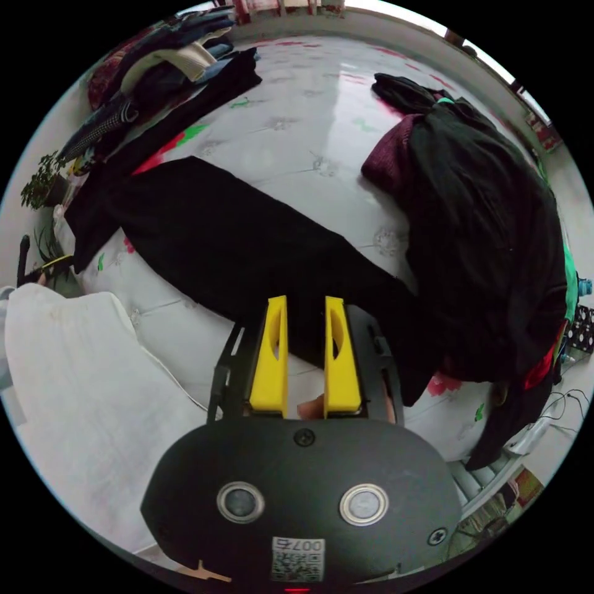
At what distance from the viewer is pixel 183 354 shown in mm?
212

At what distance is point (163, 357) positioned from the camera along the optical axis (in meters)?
0.216

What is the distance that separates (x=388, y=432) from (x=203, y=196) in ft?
0.990

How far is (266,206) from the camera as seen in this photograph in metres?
0.200

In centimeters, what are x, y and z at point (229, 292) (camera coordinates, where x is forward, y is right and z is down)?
(20.2, -8.1, -1.3)

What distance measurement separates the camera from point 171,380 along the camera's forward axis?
211mm

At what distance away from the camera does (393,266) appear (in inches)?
7.96

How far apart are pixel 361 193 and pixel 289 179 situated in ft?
0.329

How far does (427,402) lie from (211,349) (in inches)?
13.05

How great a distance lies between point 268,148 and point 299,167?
67mm

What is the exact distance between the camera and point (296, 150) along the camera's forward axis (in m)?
0.203

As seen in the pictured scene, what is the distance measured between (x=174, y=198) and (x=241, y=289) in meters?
0.196

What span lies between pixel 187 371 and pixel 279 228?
0.777 feet

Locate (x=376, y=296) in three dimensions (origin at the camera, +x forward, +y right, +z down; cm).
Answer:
(19.1, 9.5, -0.8)

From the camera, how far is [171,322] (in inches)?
8.39

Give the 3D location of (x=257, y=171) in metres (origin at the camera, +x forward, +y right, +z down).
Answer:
(0.206, -0.057, -0.191)

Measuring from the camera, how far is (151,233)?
20.7 cm

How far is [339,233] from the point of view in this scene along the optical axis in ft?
0.668
